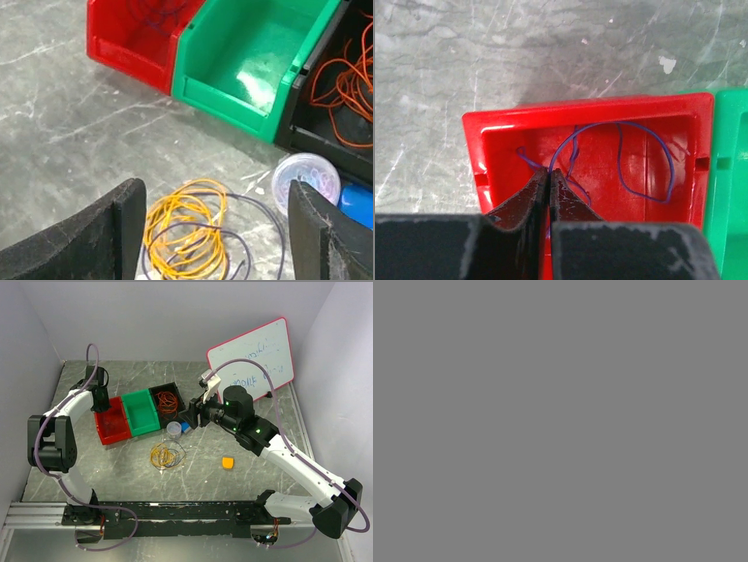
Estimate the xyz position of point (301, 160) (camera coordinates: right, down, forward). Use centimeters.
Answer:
(10.1, 1.8, 38.5)

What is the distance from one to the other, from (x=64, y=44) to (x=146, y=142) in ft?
0.602

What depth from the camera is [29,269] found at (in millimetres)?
77

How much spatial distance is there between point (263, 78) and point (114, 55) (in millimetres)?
165

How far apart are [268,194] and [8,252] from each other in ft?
1.195

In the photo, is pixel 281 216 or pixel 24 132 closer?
pixel 281 216

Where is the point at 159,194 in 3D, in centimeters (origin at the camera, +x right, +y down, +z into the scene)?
(-2.6, 5.6, 46.5)

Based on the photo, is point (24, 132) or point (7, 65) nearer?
point (24, 132)

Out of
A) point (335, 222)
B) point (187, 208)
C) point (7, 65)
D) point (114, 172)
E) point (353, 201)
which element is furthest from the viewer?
point (7, 65)

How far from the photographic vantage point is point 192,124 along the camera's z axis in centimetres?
48.6

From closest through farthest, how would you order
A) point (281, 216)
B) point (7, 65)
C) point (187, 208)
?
point (281, 216) → point (187, 208) → point (7, 65)

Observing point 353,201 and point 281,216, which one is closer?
point 353,201

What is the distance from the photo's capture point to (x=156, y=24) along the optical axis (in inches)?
21.75

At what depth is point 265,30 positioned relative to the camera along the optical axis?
19.93 inches

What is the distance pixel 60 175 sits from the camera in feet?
1.654

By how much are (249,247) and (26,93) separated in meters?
0.329

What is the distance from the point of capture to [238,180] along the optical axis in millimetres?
449

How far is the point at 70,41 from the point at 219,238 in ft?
1.040

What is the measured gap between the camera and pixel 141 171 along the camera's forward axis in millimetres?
480

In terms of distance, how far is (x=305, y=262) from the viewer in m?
0.109

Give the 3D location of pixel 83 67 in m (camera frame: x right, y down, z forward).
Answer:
(-0.123, -0.087, 0.556)

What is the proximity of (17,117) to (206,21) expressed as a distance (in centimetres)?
26.0

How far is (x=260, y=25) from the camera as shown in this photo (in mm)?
510
